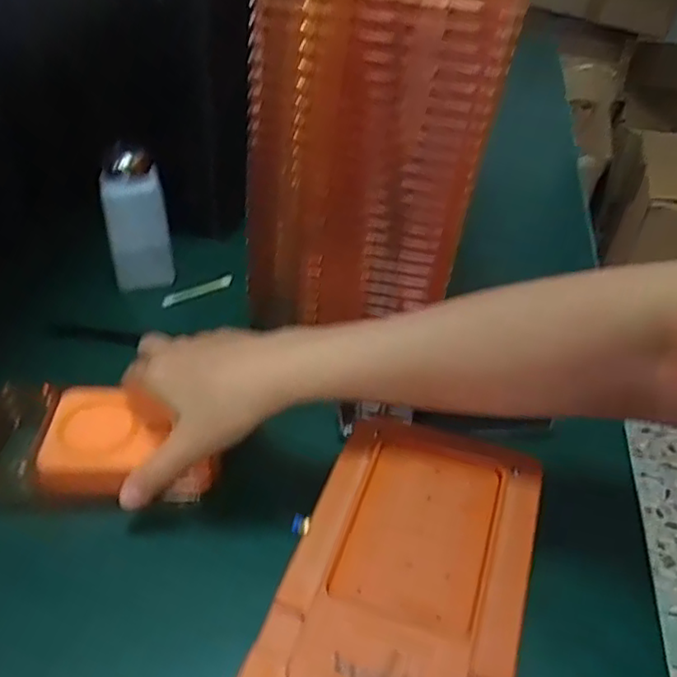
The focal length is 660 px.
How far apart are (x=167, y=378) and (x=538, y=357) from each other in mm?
211

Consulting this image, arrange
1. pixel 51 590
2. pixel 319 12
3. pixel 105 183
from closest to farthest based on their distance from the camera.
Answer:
pixel 319 12
pixel 51 590
pixel 105 183

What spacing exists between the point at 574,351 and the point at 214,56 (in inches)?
17.06

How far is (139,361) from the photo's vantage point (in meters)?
0.44

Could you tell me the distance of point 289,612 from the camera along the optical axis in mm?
313

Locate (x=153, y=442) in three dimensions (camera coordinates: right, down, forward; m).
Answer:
(-0.122, 0.069, 0.427)

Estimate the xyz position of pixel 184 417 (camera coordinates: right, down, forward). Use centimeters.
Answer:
(-9.1, 4.7, 38.3)

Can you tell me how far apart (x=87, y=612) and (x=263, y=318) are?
0.28 m

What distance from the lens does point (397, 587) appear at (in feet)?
1.05

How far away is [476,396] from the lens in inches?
14.19

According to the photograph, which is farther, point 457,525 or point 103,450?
point 103,450

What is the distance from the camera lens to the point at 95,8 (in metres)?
0.59

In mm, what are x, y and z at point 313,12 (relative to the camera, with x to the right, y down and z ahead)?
(-16, -201, 410)

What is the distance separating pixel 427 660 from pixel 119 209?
44.7 centimetres

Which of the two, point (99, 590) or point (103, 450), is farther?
point (99, 590)

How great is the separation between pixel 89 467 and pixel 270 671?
19.2 cm

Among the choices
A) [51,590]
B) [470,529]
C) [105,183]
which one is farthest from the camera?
[105,183]

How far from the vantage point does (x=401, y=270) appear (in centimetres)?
64.8

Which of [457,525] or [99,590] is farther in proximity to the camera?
[99,590]

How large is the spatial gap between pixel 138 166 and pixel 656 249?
1.37 m

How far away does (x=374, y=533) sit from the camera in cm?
34.6

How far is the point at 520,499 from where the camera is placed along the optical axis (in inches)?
14.51

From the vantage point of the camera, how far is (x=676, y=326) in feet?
1.02
